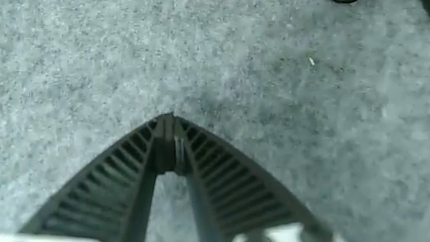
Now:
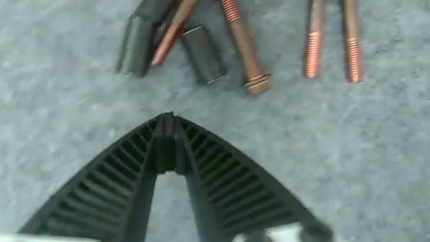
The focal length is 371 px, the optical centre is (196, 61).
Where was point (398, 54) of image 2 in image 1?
out of view
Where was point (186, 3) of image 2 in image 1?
out of view
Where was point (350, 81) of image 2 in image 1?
out of view
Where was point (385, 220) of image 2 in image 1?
out of view
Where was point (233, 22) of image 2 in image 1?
out of view
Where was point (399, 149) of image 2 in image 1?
out of view
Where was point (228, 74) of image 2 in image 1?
out of view
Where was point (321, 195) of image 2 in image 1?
out of view
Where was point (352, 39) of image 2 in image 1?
out of view
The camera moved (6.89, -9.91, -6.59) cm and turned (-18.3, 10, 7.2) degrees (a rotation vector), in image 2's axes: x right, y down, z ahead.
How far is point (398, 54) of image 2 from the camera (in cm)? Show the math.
Same point in image 1: out of view, so can't triangulate
Estimated depth ≈ 25.5 cm
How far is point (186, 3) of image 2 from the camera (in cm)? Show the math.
Same point in image 1: out of view, so can't triangulate
Estimated depth ≈ 22.7 cm
